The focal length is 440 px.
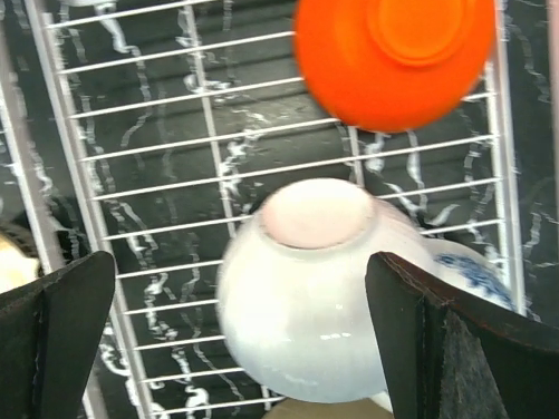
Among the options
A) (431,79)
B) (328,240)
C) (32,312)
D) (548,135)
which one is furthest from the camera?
(548,135)

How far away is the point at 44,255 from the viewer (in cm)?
21.8

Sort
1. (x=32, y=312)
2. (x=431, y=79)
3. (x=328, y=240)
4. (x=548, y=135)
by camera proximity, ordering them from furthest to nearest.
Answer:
(x=548, y=135) → (x=431, y=79) → (x=328, y=240) → (x=32, y=312)

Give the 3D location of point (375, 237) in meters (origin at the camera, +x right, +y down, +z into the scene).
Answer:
(0.041, 0.012, 0.192)

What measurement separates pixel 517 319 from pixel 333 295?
9.9 cm

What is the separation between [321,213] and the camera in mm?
202

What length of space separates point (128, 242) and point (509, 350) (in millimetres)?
311

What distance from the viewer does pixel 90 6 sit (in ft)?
1.025

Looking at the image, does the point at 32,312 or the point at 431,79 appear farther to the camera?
the point at 431,79

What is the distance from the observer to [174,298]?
1.129 ft

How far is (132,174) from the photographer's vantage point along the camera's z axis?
330mm

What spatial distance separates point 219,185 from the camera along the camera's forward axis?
326 millimetres

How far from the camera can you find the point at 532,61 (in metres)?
0.294

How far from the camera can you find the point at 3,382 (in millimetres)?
81

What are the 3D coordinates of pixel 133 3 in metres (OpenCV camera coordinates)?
(-0.105, -0.148, 0.310)

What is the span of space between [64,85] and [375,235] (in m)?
0.264

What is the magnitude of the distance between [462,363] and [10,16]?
14.77 inches

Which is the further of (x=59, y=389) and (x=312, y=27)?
(x=312, y=27)

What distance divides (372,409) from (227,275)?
14.4 centimetres

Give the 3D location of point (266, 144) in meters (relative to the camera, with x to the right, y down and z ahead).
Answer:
(-0.010, -0.047, 0.318)

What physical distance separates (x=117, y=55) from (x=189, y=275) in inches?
6.83

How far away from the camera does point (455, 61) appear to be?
0.710 feet

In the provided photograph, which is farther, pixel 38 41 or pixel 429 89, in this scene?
pixel 38 41
